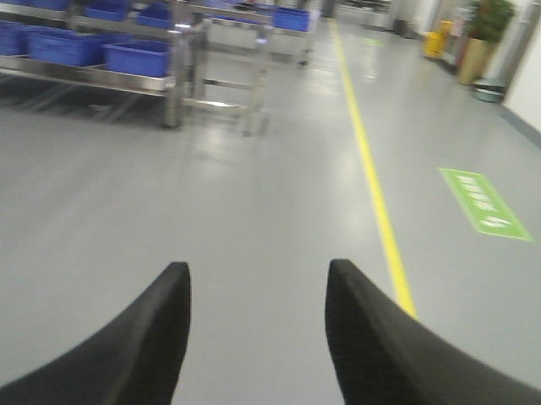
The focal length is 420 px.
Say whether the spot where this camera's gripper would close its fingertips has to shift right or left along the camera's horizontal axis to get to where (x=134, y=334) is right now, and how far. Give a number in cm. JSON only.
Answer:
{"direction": "left", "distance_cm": 2.4}

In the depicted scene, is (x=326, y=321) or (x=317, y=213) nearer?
(x=326, y=321)

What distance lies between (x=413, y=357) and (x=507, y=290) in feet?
6.466

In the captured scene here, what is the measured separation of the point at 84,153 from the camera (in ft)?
7.507

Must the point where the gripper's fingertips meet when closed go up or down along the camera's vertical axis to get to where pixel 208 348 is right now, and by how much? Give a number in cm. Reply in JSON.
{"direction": "down", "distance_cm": 47.6}

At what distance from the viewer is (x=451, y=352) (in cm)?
7.4

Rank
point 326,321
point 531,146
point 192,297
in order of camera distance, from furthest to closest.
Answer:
point 531,146, point 192,297, point 326,321

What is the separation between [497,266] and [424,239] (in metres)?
0.316

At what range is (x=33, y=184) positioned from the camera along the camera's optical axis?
196.3 centimetres

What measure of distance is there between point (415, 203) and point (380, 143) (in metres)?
0.825

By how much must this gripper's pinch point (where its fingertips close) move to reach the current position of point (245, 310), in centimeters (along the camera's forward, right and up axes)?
(132.1, -5.3, -40.8)

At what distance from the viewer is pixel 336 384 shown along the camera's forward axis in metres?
1.236

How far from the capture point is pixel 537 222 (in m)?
2.271

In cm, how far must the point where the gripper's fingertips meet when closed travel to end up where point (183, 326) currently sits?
2.5

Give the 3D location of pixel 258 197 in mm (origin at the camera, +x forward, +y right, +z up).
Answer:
(2123, -13, -74)

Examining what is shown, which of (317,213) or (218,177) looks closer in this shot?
(317,213)

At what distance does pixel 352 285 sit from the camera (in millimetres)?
101

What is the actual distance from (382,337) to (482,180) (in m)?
2.945

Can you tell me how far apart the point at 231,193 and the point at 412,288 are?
0.957 meters

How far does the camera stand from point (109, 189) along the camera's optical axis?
2.003m

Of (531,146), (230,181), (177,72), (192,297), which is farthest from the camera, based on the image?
(531,146)

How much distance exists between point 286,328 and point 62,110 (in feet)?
7.235

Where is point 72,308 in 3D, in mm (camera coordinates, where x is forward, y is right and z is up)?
(1352, -606, -403)

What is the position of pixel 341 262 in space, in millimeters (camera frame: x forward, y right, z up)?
(115, 22, -22)

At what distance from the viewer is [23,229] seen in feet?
5.469

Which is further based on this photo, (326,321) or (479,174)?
(479,174)

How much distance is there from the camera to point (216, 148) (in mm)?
2579
